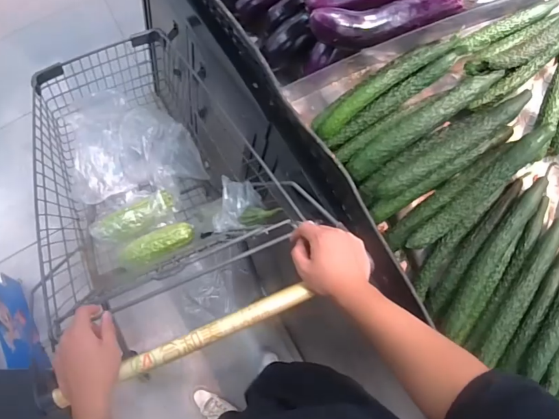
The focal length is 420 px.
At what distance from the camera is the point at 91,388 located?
412 millimetres

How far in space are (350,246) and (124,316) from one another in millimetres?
1017

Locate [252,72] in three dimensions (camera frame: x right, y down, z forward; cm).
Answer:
(-4.9, -26.0, 76.3)

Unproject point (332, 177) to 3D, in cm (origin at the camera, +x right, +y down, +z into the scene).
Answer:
(8.9, -5.4, 70.6)

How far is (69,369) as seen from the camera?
1.395 ft

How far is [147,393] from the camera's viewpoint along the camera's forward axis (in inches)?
46.69

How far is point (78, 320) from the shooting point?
46.6 cm

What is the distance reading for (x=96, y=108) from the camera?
101.2 cm

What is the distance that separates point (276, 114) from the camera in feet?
2.436

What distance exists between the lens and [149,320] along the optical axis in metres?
1.325

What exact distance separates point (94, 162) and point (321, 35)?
685 millimetres

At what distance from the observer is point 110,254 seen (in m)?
0.983

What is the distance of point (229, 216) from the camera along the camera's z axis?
0.870m

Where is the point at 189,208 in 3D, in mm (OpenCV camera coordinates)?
(-230, -6, 1061)

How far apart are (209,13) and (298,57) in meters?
0.247
